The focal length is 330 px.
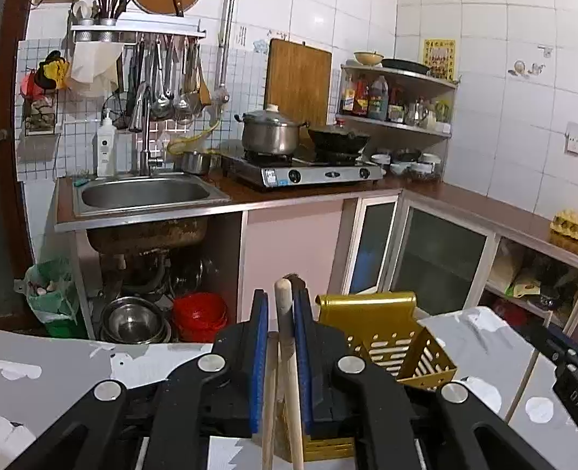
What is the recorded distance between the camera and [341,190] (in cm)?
139.7

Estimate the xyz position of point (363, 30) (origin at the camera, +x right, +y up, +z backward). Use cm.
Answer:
(49.5, 131.1, -183.8)

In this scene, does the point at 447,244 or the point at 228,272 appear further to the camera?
the point at 447,244

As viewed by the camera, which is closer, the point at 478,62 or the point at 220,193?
the point at 220,193

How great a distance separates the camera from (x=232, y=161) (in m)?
1.356

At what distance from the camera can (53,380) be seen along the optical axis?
314 mm

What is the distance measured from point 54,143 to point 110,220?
0.635 m

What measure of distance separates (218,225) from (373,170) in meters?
0.788

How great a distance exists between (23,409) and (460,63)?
7.780 ft

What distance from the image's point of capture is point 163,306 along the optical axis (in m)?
1.290

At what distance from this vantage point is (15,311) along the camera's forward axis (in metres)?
1.187

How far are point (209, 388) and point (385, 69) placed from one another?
2001mm

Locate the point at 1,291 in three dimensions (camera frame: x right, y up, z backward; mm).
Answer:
(-1337, -290, -1120)

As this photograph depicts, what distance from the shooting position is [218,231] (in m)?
1.247

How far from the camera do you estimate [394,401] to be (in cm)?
6.6

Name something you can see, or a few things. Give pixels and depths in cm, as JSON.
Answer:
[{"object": "pot", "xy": [270, 130], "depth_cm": 127.5}, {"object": "stove", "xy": [305, 171], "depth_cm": 129.3}, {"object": "sink", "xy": [148, 195], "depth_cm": 107.3}]

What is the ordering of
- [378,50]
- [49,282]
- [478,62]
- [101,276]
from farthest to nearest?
[378,50], [478,62], [101,276], [49,282]

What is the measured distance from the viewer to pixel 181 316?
1.232 m
